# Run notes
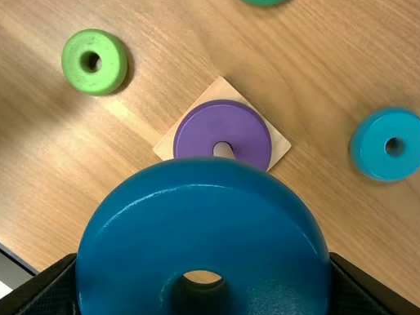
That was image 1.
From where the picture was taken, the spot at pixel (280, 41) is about 0.266 m away.
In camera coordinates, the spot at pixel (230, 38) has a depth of 0.266 m.
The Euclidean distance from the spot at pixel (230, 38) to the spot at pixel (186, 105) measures 0.067 m.
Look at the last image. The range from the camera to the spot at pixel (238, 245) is 0.071 m.
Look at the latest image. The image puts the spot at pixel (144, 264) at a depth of 0.073 m.
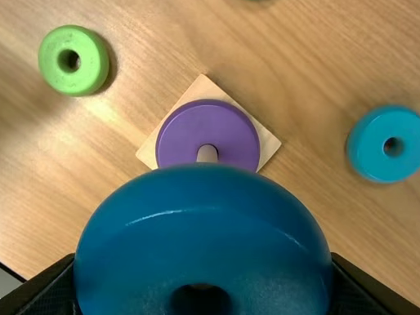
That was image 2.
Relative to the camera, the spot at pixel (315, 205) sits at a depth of 0.282 m.
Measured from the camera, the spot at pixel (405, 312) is 0.061 m away.
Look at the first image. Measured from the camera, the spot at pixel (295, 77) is 0.272 m away.
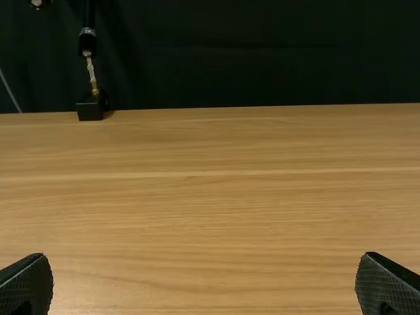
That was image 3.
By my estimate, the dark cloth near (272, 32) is 0.648 m from the camera.
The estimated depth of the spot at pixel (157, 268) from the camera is 0.289 m.
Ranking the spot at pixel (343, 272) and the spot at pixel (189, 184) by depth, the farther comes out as the spot at pixel (189, 184).
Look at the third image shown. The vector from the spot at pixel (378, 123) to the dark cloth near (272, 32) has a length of 0.276 m.
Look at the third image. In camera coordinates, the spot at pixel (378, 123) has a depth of 0.542 m.
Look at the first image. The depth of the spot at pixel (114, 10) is 0.262 m.
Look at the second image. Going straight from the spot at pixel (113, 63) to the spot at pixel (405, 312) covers 0.248 m.
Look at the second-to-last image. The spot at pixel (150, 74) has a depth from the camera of 0.256 m.
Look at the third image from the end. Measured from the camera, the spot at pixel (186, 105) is 0.277 m away.
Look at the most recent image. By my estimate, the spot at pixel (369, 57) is 0.666 m from the camera.
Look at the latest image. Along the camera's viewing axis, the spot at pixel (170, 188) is 0.396 m out.
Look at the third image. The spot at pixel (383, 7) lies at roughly 0.620 m from the camera.
